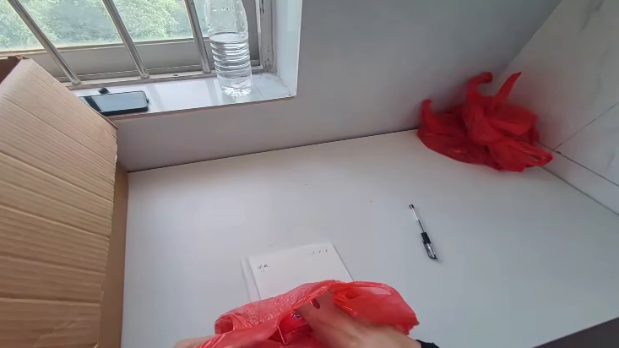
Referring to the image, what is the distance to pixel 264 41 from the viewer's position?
591 mm

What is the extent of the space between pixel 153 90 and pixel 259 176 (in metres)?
0.333

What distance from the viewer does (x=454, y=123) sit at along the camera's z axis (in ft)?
2.386

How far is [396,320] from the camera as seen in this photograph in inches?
9.60

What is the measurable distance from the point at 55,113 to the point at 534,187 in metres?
0.857

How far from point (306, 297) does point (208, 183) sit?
1.355ft

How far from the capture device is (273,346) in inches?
9.17

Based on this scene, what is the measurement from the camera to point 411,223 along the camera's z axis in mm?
507

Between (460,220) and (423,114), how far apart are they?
366 mm

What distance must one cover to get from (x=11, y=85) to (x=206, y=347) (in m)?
0.405

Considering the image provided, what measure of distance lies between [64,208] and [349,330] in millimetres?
327

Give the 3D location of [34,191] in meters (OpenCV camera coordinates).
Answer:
(-0.260, 0.021, 0.226)

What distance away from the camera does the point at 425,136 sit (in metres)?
0.740

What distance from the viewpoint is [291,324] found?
0.308 metres

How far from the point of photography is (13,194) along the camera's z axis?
0.689ft

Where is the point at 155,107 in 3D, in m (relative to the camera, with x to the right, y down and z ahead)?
(-0.355, -0.199, 0.614)

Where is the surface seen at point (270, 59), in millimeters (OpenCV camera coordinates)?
(-88, -314, 614)

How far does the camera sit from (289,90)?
23.13 inches
